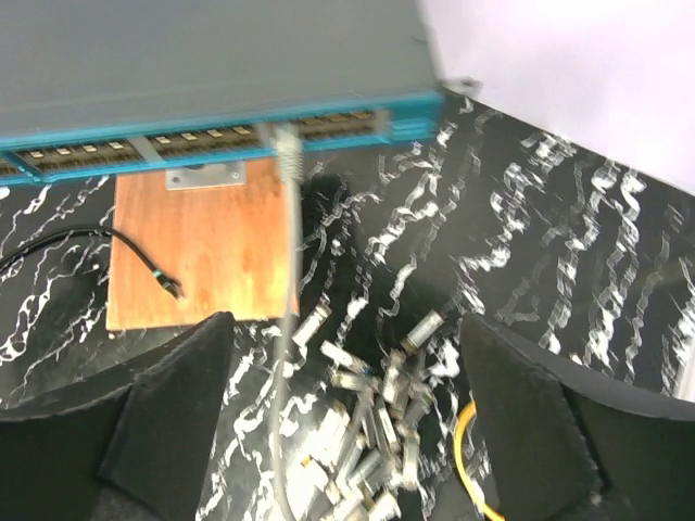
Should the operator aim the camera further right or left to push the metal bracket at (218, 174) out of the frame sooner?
right
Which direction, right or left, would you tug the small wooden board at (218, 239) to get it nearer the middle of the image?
right
